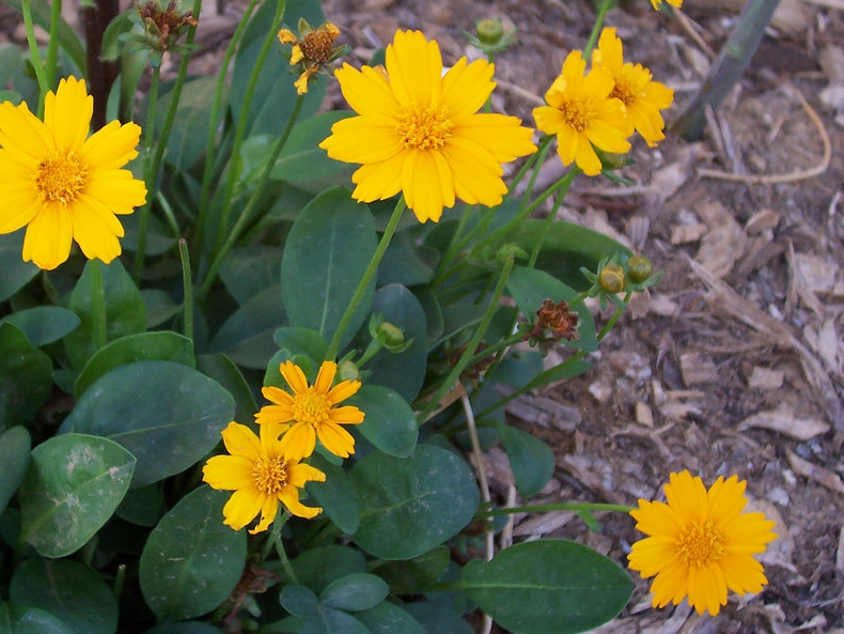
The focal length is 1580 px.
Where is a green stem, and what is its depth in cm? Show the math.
Location: (251, 201)
Endpoints: (201, 297), (303, 95)
Size in the image = √((303 - 201)² + (297 - 95)²) = 226 px
Real size ≈ 5.6 cm
Distance = focal length × real size / size in the image = 1580 × 5.6 / 226 = 39.2 cm
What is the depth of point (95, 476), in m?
0.355
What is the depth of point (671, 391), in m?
0.467
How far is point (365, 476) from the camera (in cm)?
38.3
